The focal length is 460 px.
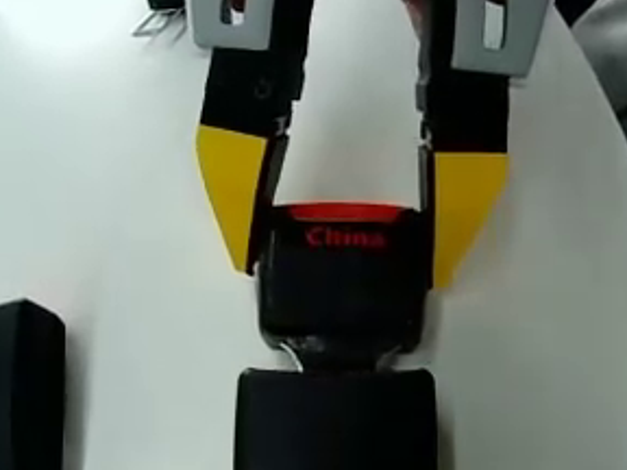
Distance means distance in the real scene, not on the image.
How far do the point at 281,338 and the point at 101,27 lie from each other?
0.889 ft

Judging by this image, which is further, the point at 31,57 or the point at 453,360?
the point at 31,57

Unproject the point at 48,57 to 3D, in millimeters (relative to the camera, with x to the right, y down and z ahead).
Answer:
(-181, -131, 267)

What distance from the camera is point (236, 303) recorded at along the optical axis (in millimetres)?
155

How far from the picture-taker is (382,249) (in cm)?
13.3

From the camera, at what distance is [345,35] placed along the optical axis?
0.771 feet

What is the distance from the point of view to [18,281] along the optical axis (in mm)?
170

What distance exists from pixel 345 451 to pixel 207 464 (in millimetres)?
54

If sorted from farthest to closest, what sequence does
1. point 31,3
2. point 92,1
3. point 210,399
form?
1. point 31,3
2. point 92,1
3. point 210,399

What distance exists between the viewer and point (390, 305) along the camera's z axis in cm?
12.7

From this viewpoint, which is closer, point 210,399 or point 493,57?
point 493,57

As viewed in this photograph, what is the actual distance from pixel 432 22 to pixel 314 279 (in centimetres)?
8.1

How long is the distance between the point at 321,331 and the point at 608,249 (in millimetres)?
121

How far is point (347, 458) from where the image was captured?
9.6 cm

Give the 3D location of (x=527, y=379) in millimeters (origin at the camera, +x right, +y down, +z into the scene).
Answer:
(70, 45, 133)

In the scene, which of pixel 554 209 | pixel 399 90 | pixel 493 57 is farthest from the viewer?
pixel 399 90

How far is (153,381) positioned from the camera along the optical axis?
142mm

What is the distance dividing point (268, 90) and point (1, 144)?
197 mm

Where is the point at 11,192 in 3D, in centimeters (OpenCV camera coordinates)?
(-15.2, -2.8, 19.9)

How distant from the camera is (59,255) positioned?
17.4 cm

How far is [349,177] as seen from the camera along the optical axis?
0.181 metres

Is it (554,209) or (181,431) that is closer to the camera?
(181,431)

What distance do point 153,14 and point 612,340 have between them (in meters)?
0.314
